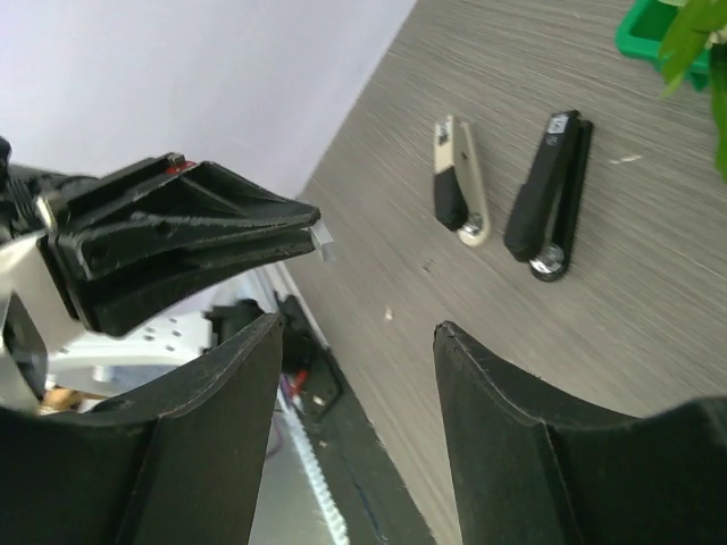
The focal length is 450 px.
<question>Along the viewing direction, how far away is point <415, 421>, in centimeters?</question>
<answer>Roughly 47.2cm.</answer>
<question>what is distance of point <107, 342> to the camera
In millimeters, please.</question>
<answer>Roughly 482mm.</answer>
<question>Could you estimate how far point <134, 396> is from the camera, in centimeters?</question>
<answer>Roughly 7.9cm.</answer>
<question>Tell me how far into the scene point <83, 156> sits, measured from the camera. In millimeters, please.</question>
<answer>Roughly 647mm.</answer>
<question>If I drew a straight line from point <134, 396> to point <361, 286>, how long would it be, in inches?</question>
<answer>Roughly 19.9in.</answer>
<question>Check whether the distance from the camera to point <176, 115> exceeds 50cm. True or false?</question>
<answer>True.</answer>
